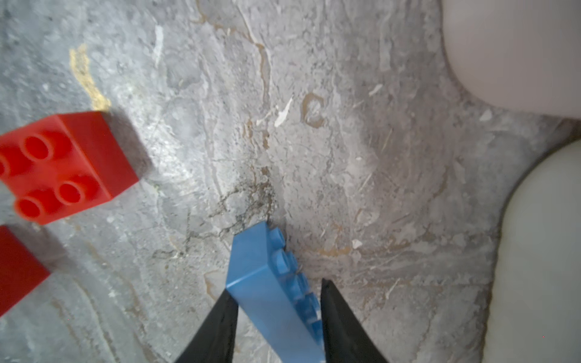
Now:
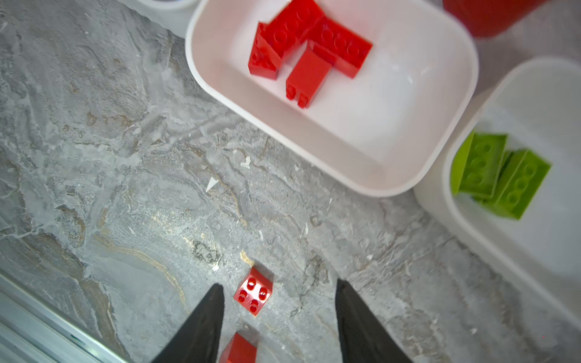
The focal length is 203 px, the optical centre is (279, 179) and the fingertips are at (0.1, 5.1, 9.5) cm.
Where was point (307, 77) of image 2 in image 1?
out of view
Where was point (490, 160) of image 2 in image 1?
out of view
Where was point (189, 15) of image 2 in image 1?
out of view
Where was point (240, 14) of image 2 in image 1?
out of view
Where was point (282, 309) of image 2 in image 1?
[139, 238]
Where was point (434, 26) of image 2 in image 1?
out of view
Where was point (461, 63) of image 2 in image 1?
out of view
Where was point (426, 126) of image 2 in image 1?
out of view
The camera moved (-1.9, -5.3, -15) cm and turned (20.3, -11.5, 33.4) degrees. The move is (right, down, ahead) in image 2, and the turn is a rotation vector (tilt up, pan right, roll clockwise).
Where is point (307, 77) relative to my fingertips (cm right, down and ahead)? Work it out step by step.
Match in image 1: out of view, so can't triangulate
Depth ≈ 21.6 cm
Right of the camera ≈ 3.0 cm
Down from the camera ≈ -10.0 cm
Offset = (right, down, depth) − fingertips = (3.0, -10.0, 21.6) − (0.1, 5.1, 9.5) = (2.9, -15.1, 12.1) cm
Between the fingers? no
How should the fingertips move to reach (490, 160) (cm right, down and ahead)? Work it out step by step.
Match in image 1: out of view, so can't triangulate
Depth ≈ 21.7 cm
Right of the camera ≈ 22.6 cm
Down from the camera ≈ -1.8 cm
Offset = (right, down, depth) − fingertips = (22.6, -1.8, 21.7) − (0.1, 5.1, 9.5) = (22.5, -6.9, 12.2) cm
Between the fingers? no
